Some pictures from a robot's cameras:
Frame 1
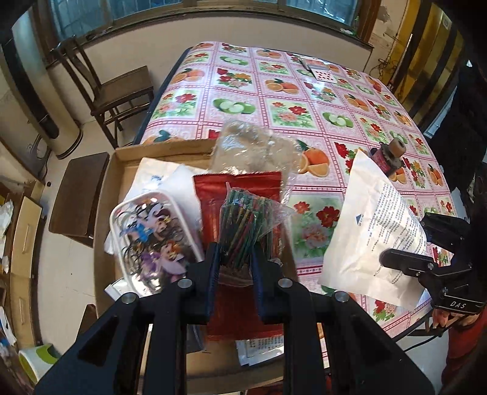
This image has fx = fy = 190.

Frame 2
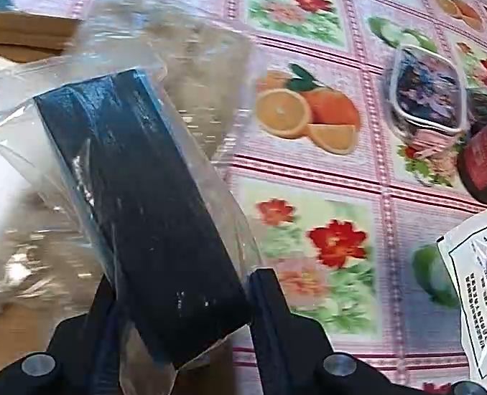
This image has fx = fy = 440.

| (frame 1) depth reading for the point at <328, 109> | 37 cm |
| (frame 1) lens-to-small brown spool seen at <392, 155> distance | 25 cm |
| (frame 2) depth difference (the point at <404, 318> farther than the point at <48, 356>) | 19 cm |
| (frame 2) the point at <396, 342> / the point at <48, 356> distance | 23 cm |
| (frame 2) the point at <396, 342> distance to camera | 25 cm |
